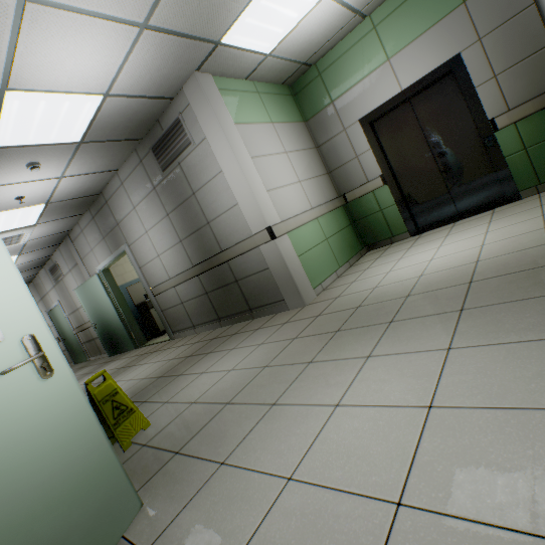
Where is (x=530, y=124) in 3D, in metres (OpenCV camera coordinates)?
(3.25, -1.88, 4.17)

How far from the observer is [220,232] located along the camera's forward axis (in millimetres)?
4727

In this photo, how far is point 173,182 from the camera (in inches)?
194

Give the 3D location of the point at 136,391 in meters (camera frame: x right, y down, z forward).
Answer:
(-1.73, 1.50, 4.03)

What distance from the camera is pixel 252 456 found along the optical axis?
5.66 feet

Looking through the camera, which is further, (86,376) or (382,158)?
(86,376)

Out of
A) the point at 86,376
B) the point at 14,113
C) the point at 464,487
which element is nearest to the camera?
the point at 464,487

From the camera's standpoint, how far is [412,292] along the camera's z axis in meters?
2.98

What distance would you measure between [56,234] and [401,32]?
790cm

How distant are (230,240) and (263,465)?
11.2 ft

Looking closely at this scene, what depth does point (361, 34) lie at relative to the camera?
4.82 m

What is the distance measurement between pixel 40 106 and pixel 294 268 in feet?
11.0

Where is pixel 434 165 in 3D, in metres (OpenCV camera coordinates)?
(2.48, -1.64, 5.00)

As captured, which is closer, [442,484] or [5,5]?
[442,484]

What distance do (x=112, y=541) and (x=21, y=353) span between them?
3.14 ft

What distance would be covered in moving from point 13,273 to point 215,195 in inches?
127

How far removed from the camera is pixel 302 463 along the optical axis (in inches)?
59.6

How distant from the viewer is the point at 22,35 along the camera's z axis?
2427mm

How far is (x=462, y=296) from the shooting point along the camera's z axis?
2.44 metres

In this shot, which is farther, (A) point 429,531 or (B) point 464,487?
(B) point 464,487

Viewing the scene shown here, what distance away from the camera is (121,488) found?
1610mm

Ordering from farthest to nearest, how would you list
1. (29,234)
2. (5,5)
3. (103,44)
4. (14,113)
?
(29,234)
(14,113)
(103,44)
(5,5)

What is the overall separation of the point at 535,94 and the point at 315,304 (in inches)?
147
